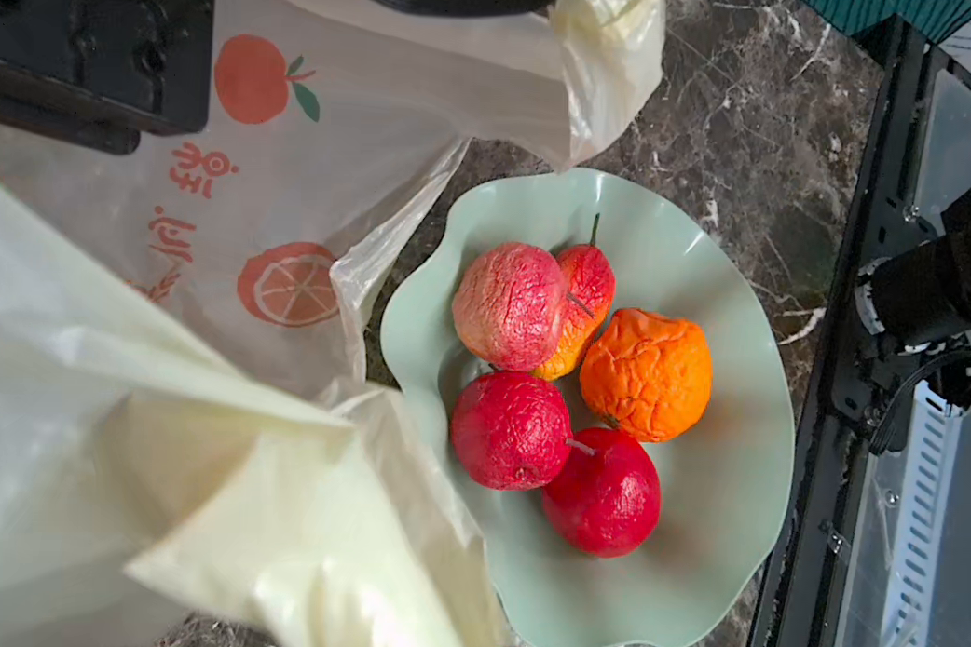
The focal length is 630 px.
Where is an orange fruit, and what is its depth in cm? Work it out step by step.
Position in the image: (649, 368)
Endpoints: (582, 363), (711, 390)
Size in pixels = sqrt((711 - 582)^2 + (390 - 363)^2) = 132 px
Physical size: about 6.7 cm
Distance from the camera = focal length * physical size / size in pixels = 630 * 6.7 / 132 = 32.0 cm
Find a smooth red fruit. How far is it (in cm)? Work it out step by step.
Position in the image: (599, 500)
Endpoints: (575, 546), (639, 443)
Size in pixels = sqrt((639 - 575)^2 + (546 - 443)^2) = 121 px
Physical size: about 5.7 cm
Distance from the camera = focal length * physical size / size in pixels = 630 * 5.7 / 121 = 29.7 cm
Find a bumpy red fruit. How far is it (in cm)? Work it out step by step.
Position in the image: (512, 283)
Endpoints: (453, 298), (561, 313)
Size in pixels = sqrt((561 - 453)^2 + (313 - 298)^2) = 109 px
Physical size: about 5.0 cm
Distance from the camera = focal length * physical size / size in pixels = 630 * 5.0 / 109 = 28.9 cm
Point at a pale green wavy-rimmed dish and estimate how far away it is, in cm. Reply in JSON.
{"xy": [581, 605], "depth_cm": 28.8}
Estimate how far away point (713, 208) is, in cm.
45.3
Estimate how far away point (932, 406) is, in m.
0.474
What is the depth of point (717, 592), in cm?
30.4
